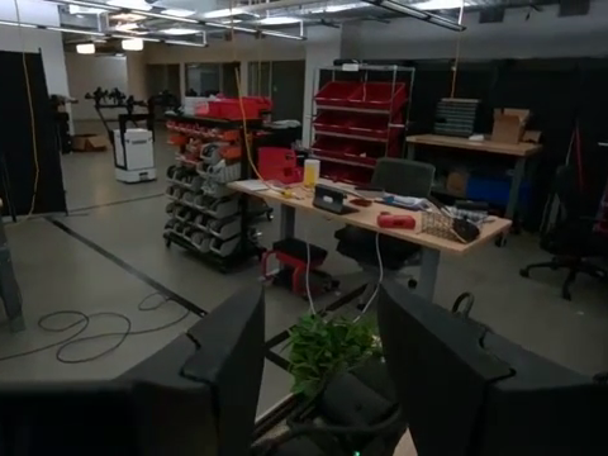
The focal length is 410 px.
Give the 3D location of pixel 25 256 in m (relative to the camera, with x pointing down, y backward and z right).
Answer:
(0.239, -3.322, -2.335)

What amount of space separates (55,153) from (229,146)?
6.900 feet

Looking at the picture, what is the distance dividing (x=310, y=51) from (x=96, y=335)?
17.183 ft

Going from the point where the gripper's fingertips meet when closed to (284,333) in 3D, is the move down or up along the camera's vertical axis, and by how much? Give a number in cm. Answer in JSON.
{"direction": "down", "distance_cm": 65.8}

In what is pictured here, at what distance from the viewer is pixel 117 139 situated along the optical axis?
560.3cm

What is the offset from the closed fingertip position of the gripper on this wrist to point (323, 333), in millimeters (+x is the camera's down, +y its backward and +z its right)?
(186, -690, 31)

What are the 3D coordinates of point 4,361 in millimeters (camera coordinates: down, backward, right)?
(725, -2132, -1625)

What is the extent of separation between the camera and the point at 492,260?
3.990m

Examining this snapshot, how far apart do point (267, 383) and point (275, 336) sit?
436 millimetres

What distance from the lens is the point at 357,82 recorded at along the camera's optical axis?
5.336m

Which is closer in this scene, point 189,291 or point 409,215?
point 409,215

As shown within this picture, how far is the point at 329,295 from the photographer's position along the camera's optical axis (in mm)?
3087

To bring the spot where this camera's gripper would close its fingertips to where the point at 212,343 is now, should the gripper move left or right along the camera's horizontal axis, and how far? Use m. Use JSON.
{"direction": "left", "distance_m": 0.022}

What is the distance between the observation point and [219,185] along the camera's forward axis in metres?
3.097

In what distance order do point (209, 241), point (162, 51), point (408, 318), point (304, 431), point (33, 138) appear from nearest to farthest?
1. point (408, 318)
2. point (304, 431)
3. point (209, 241)
4. point (33, 138)
5. point (162, 51)

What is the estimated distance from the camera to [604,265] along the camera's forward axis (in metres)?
3.549

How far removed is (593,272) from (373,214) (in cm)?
237.9

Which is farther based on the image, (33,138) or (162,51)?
(162,51)

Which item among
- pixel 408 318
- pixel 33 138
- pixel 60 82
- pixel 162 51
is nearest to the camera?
pixel 408 318

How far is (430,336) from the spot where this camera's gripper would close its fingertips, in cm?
3.7

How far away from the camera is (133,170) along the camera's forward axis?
574.6 cm

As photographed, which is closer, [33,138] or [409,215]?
[409,215]

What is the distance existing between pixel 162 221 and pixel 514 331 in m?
3.440

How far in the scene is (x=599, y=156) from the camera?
396.2 centimetres

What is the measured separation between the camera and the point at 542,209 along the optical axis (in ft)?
14.890

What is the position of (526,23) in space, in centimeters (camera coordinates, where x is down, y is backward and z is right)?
(-233.9, -475.4, 253.6)

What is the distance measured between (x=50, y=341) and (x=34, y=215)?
86.56 inches
